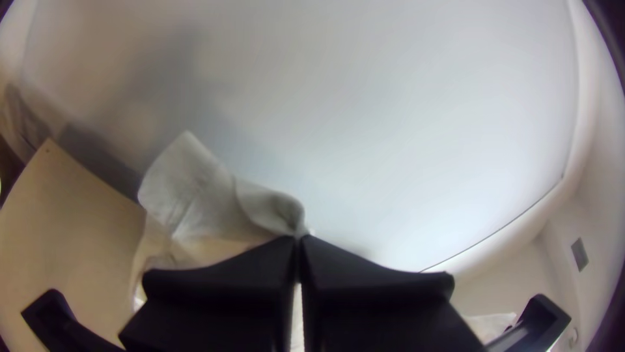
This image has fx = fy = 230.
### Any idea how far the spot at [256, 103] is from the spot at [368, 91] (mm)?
191 mm

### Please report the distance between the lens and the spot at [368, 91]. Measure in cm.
34.8 cm

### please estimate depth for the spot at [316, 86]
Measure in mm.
344 mm

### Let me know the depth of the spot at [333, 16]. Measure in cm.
25.9 cm

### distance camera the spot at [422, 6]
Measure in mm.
229 mm

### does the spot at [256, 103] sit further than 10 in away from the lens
Yes

